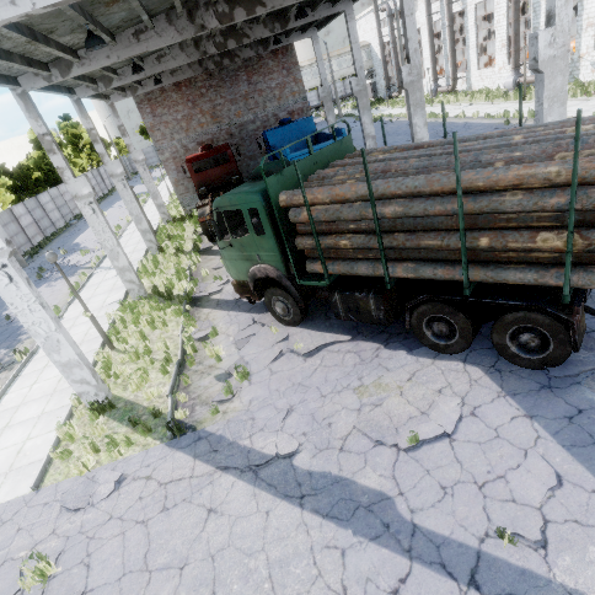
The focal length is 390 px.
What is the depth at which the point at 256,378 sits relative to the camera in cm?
920

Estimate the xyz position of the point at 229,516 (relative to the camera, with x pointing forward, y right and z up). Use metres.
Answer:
(6.08, -1.10, -3.56)

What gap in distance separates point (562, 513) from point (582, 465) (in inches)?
33.2

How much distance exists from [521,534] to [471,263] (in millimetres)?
4012

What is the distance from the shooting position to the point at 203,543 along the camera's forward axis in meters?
5.79

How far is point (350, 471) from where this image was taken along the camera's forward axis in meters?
6.17

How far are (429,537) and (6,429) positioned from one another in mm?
11085

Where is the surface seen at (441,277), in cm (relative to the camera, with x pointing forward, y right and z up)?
(688, 253, 33)

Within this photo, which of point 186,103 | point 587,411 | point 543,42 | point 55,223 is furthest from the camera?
point 55,223

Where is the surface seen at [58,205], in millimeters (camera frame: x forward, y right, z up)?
(43623, -25515, 9562)

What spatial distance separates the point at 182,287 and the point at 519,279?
12.6 meters

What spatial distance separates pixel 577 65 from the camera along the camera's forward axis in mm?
29208

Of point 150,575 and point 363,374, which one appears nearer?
point 150,575

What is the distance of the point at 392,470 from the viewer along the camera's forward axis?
5965mm

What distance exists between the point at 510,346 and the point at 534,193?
2833 millimetres

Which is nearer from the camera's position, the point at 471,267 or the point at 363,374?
the point at 471,267

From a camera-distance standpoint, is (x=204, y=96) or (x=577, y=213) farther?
(x=204, y=96)

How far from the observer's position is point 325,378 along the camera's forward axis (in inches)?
333

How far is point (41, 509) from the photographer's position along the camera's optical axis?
7.46 metres

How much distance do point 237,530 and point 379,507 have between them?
2.22m

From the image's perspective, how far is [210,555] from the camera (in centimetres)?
559

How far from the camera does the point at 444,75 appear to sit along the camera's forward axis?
45.6 m

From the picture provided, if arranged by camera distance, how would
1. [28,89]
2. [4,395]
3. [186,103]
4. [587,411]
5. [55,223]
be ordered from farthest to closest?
[55,223], [186,103], [28,89], [4,395], [587,411]
